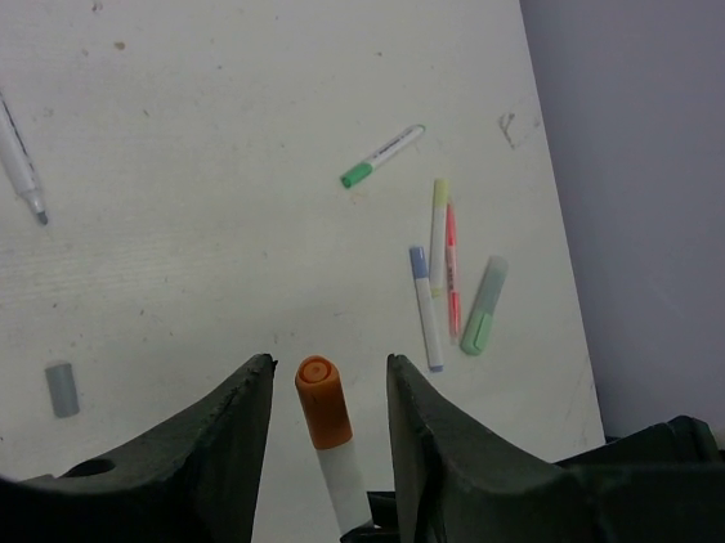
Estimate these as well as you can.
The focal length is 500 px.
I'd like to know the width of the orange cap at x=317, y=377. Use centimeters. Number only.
1.2
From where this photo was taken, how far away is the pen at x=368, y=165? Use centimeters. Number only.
45.8
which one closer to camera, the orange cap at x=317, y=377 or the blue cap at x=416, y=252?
orange cap
